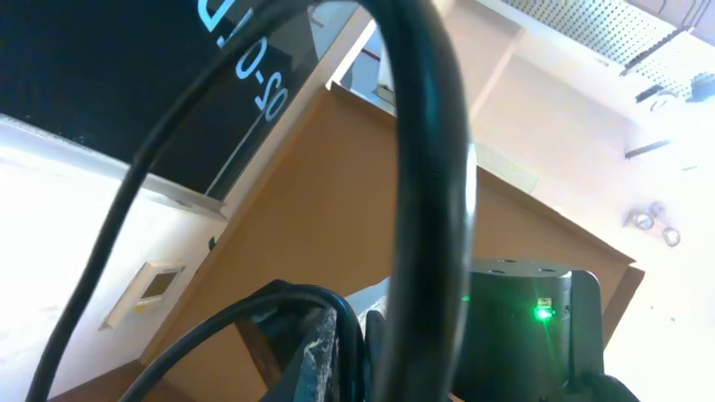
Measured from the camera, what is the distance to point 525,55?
231.0 centimetres

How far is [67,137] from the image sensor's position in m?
0.408

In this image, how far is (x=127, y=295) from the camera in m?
0.623

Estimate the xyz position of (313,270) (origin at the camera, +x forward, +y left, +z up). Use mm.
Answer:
(858, 106, -162)

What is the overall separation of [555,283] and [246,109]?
70.8 centimetres

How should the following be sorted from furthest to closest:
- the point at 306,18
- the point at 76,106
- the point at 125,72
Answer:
the point at 306,18
the point at 125,72
the point at 76,106

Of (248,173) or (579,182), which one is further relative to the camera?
(579,182)

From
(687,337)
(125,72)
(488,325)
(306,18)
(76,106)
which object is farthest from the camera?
(687,337)

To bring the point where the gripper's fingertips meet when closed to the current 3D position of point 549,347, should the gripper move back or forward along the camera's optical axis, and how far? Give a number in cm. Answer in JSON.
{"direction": "forward", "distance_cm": 6.2}

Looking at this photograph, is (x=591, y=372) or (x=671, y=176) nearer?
(x=591, y=372)

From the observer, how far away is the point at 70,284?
0.483m

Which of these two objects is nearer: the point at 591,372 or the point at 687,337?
the point at 591,372

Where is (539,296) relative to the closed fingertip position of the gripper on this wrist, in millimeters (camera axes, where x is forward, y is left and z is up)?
(58, -78, -7)

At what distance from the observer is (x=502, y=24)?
2193 mm

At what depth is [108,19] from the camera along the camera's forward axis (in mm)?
380

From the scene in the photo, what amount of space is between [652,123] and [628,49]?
0.671 meters

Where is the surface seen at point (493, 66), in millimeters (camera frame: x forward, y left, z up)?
(2156, -807, 811)

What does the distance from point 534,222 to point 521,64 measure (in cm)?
186.3

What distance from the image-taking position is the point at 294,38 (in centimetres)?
75.1

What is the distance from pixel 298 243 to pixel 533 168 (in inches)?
72.45

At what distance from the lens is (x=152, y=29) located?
0.433 m

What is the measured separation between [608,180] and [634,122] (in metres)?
0.422

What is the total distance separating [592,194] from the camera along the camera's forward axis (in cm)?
221.1

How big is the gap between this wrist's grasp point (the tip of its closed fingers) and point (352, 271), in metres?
0.771

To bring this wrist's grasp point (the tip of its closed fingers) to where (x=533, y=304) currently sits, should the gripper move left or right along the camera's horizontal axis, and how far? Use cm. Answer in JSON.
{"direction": "right", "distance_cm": 7.5}

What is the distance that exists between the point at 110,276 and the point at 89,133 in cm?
23.9

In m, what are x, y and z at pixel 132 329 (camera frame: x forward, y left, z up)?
(0.720, 0.452, -0.256)
